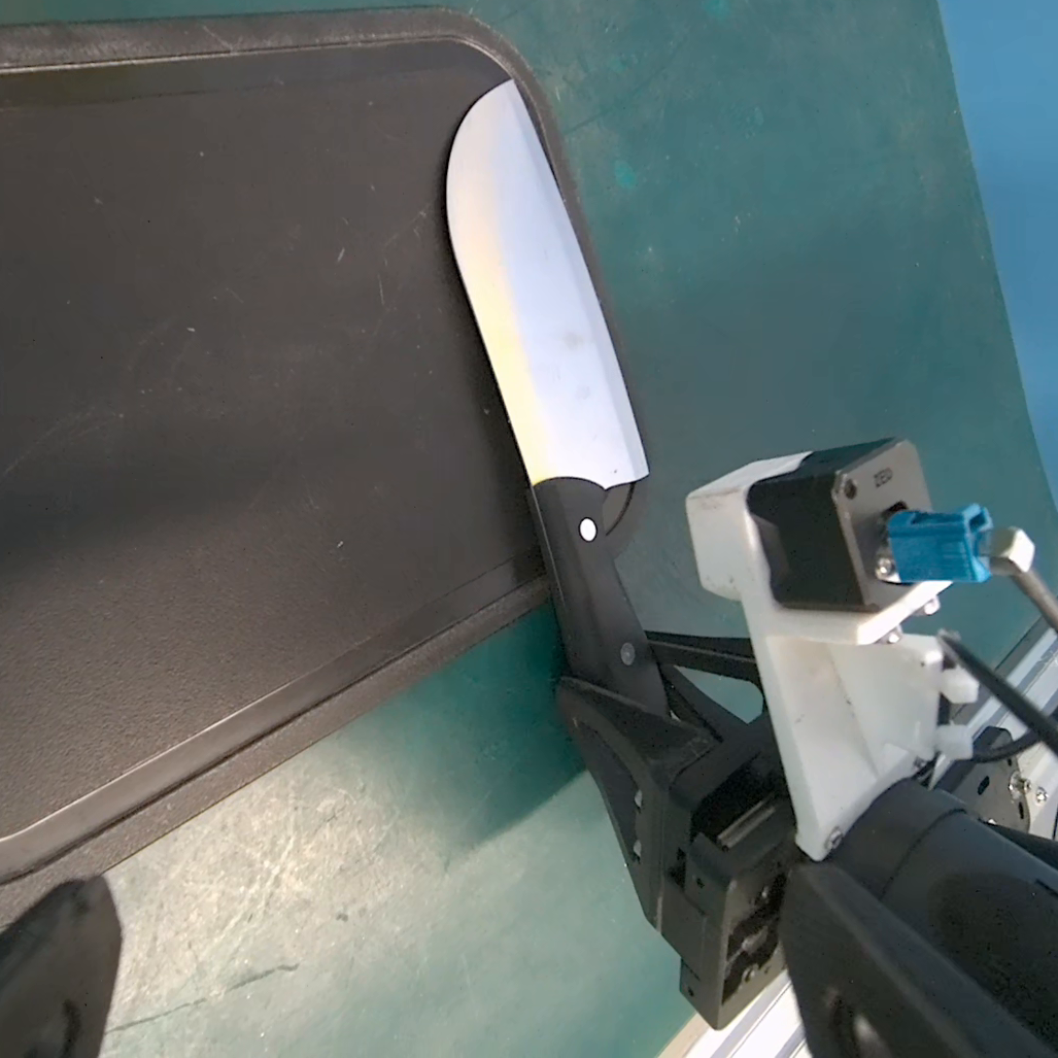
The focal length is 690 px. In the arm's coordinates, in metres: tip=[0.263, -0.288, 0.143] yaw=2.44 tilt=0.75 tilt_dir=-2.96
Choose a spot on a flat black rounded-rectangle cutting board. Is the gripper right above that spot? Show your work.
Flat black rounded-rectangle cutting board: at (66, 463)
Spot straight below the gripper: (233, 693)
Error right in the picture ≈ -0.046 m
Error up in the picture ≈ 0.062 m
Picture right, in the arm's axes = (cos(yaw), sin(yaw)) = (cos(2.44), sin(2.44)) = (-0.764, 0.645)
Picture up, in the arm's axes = (-sin(yaw), cos(yaw)) = (-0.645, -0.764)
Move = error right · picture right + error up · picture up = -0.046 · (-0.764, 0.645) + 0.062 · (-0.645, -0.764) = (-0.005, -0.077) m
Goal = tip + move = (0.263, -0.288) + (-0.005, -0.077) = (0.258, -0.365) m
Length of the move = √((-0.005)² + (-0.077)²) = 0.077 m
Lined up (within 0.02 m)? 0.077 ≥ 0.02, so no
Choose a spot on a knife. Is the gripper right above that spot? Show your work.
Knife: at (545, 313)
Spot straight below the gripper: (233, 693)
Error right in the picture ≈ 0.111 m
Error up in the picture ≈ 0.121 m
Picture right, in the arm's axes = (cos(yaw), sin(yaw)) = (cos(2.44), sin(2.44)) = (-0.764, 0.645)
Picture up, in the arm's axes = (-sin(yaw), cos(yaw)) = (-0.645, -0.764)
Move = error right · picture right + error up · picture up = 0.111 · (-0.764, 0.645) + 0.121 · (-0.645, -0.764) = (-0.163, -0.021) m
Goal = tip + move = (0.263, -0.288) + (-0.163, -0.021) = (0.100, -0.309) m
Length of the move = √((-0.163)² + (-0.021)²) = 0.164 m
Lined up (within 0.02 m)? 0.164 ≥ 0.02, so no
